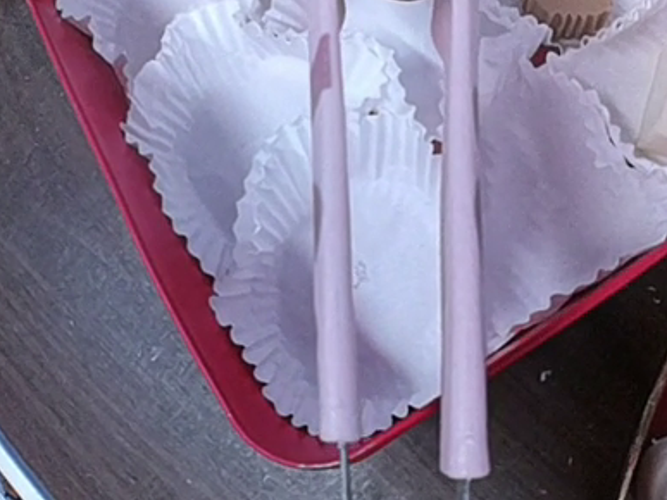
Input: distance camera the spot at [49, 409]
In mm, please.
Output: 194 mm
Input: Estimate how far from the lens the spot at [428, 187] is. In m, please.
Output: 0.163 m
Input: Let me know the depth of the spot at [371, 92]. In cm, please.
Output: 15.6 cm
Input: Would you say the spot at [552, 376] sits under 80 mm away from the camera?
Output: No
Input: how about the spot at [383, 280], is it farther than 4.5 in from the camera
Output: Yes
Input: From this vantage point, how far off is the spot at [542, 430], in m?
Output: 0.160 m
